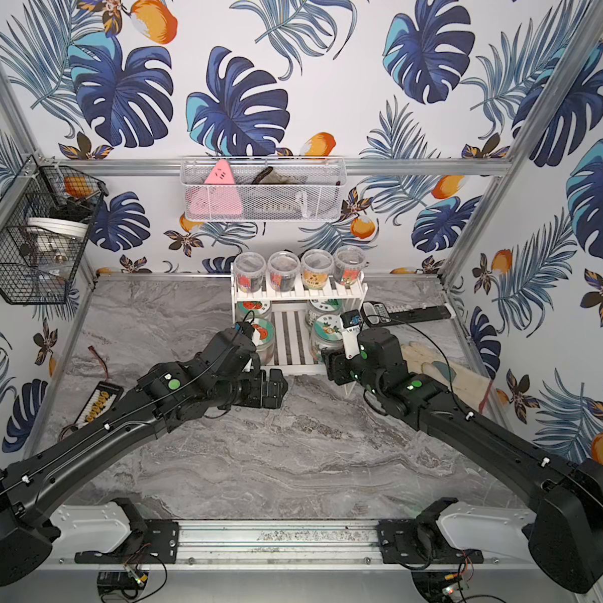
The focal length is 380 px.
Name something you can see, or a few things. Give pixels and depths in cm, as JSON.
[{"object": "clear jar", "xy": [350, 262], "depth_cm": 79.8}, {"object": "clear jar", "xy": [317, 265], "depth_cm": 79.5}, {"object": "black wire basket", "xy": [41, 244], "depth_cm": 92.6}]
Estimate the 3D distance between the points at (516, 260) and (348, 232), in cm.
44.0
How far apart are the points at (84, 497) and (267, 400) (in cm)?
49.7
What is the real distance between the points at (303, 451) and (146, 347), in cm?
51.4
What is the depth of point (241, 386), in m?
0.616
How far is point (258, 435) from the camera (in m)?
0.910
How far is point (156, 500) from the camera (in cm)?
81.6
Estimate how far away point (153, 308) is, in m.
1.157
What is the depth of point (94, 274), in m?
1.257
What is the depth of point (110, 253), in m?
1.211
